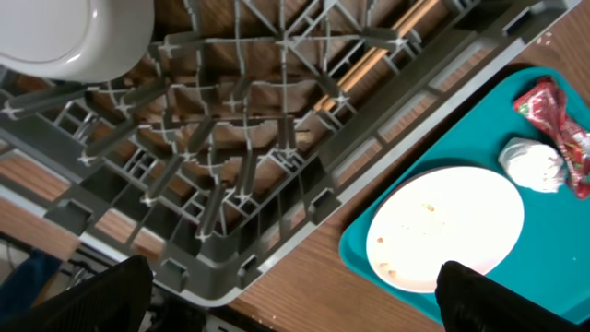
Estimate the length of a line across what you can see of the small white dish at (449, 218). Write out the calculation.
Actual span ≈ 18.4 cm
Edges: (367, 253), (521, 201)
Span in pixels = √((521 - 367)² + (253 - 201)²) = 163 px
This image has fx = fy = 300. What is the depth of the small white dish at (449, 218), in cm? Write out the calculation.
Distance from the camera = focal length × actual span / span in pixels = 300 × 18.4 / 163 = 33.9 cm
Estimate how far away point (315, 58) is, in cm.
27.3
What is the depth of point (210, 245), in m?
0.32
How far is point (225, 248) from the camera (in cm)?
32.0
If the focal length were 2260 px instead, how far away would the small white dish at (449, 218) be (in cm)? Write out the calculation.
Distance from the camera = focal length × actual span / span in pixels = 2260 × 18.4 / 163 = 255.1 cm
